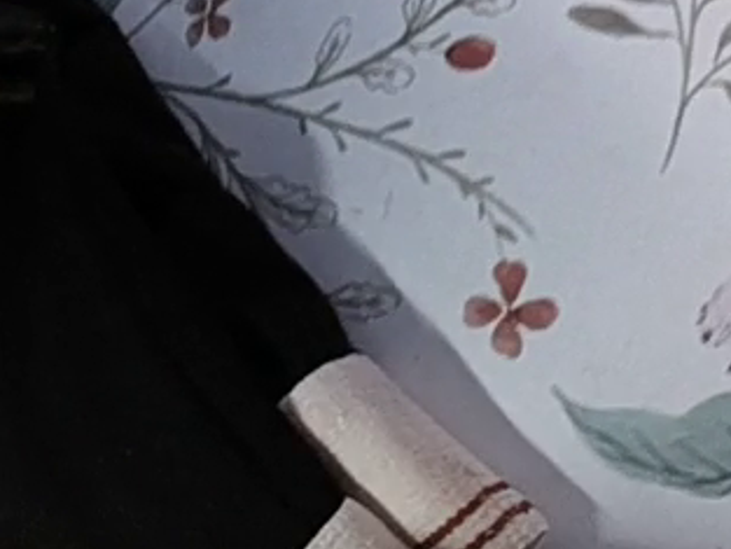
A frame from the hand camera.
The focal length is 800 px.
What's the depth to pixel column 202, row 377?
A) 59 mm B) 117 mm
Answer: B)
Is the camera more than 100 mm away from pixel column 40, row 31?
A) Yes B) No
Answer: A)
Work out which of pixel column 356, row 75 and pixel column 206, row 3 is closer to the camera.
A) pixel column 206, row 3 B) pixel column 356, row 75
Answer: B)
